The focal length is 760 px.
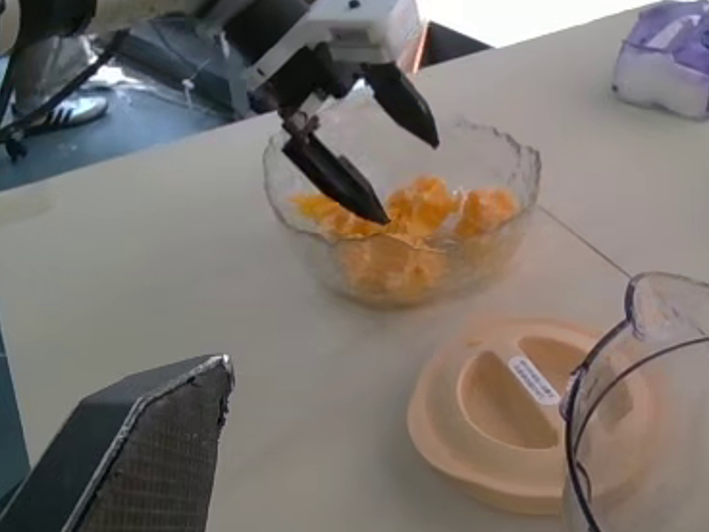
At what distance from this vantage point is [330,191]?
0.462 meters

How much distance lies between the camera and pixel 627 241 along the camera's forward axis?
53.3 centimetres

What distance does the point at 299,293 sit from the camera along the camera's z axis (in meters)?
0.518

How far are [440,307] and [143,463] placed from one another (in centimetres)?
42.7

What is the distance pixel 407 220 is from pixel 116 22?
23.1 cm

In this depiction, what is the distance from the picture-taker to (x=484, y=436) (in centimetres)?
37.1

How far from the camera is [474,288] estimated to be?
0.499 m

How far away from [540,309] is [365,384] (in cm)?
12.7

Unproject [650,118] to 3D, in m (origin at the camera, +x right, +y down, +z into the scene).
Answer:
(0.269, -0.134, 0.673)

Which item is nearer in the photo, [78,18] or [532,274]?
[78,18]

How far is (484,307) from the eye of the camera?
48.9cm

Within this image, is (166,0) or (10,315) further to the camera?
(10,315)

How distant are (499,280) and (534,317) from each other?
7.0 cm

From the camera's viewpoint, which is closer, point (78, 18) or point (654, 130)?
point (78, 18)

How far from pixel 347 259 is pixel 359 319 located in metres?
0.046

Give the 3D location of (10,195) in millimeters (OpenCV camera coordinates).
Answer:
(-292, -59, 677)

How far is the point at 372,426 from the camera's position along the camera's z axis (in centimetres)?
42.1

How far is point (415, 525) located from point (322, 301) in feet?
0.605

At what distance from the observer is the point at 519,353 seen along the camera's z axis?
1.349 feet

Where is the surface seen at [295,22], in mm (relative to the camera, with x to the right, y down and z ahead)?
(-29, -126, 406)

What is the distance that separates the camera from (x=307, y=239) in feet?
1.535
